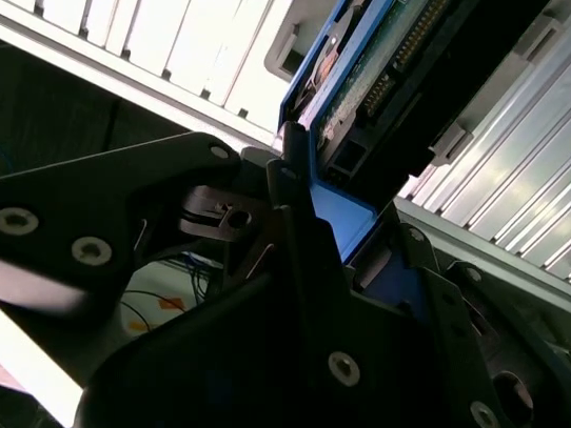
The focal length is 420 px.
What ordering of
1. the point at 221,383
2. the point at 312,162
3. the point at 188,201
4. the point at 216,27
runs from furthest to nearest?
the point at 216,27
the point at 312,162
the point at 188,201
the point at 221,383

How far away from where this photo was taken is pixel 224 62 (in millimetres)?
382

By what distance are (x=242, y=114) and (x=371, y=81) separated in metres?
0.31

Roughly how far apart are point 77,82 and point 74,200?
4.429 ft

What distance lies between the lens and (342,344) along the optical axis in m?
0.07

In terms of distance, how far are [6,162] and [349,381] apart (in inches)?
64.81

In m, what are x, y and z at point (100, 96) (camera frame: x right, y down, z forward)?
(-0.555, -0.356, 1.253)

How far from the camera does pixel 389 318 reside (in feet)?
0.29

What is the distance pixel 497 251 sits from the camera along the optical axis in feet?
1.58

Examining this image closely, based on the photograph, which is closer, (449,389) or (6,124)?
(449,389)

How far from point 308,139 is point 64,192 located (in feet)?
0.28

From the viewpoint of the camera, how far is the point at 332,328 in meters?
0.07

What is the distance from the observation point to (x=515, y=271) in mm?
498

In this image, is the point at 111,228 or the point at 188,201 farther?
the point at 188,201

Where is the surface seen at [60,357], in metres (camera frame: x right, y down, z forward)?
(-0.035, 0.022, 0.066)

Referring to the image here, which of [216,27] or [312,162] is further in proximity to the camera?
[216,27]

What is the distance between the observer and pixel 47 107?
1.29m

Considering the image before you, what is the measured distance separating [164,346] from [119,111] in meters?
1.34

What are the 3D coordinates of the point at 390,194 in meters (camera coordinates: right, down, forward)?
(0.033, -0.006, 0.128)

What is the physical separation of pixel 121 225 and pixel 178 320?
2.1 centimetres

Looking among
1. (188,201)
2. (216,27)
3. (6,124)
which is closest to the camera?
(188,201)

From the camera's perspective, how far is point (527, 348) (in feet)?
0.33

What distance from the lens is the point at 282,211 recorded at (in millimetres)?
97
